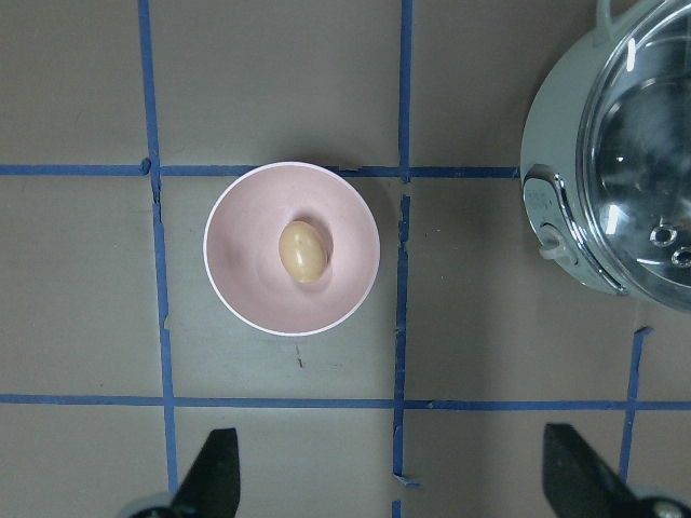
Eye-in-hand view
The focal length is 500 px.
How far into the scene is point 357,236, counting from the camera in cm?
45.8 centimeters
hey which is further back, point 337,120 or point 588,44
point 337,120
Could you estimate how far point 343,412 is from the camera in cm?
51.5 centimeters
